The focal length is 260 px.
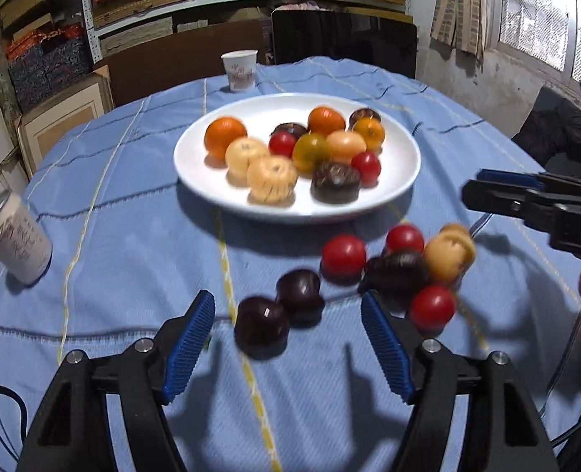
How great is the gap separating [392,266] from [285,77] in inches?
21.51

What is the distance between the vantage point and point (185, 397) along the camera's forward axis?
0.397 ft

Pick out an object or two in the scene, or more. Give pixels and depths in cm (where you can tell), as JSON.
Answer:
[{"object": "drink can", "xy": [15, 236]}, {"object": "white plate", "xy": [399, 172], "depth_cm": 23.3}, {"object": "paper cup", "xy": [240, 69], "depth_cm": 41.8}]

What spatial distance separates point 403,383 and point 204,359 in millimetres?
119

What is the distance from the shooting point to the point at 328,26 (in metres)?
1.012

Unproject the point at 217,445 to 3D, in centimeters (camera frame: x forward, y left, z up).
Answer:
(10.2, 4.0, -11.6)

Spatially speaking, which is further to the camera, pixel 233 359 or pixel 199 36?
pixel 199 36

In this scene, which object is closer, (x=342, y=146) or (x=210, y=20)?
(x=342, y=146)

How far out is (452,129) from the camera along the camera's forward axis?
1.125 feet

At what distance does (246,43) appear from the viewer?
102.9cm

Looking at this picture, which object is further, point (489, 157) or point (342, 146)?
point (489, 157)

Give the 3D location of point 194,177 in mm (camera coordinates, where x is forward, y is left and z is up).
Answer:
(219, 88, 53)

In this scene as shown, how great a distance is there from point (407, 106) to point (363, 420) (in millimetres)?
476

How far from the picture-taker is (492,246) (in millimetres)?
187

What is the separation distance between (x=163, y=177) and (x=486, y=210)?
0.998 feet

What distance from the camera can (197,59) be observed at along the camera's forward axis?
999 millimetres

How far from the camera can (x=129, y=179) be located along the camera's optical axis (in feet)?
0.873

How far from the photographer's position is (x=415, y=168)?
20.8cm
